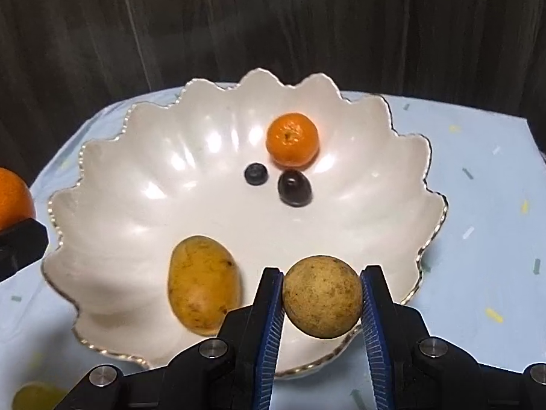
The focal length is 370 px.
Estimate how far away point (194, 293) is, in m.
0.211
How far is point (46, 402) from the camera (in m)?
0.149
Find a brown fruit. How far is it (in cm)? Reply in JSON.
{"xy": [323, 296], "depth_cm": 10.2}
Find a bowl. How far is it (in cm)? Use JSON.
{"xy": [123, 187], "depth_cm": 29.3}
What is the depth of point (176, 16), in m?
0.455
